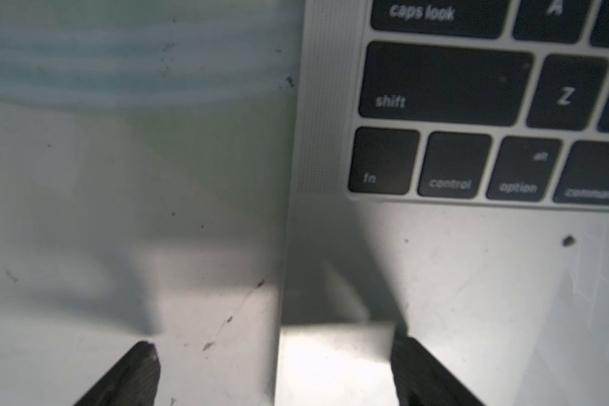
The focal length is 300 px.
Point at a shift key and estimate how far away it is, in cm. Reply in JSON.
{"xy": [423, 83], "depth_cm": 7.0}
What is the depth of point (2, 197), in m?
0.086
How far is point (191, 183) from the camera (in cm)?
8.5
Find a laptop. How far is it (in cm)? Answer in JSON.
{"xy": [497, 224], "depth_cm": 8.2}
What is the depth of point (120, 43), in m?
0.075
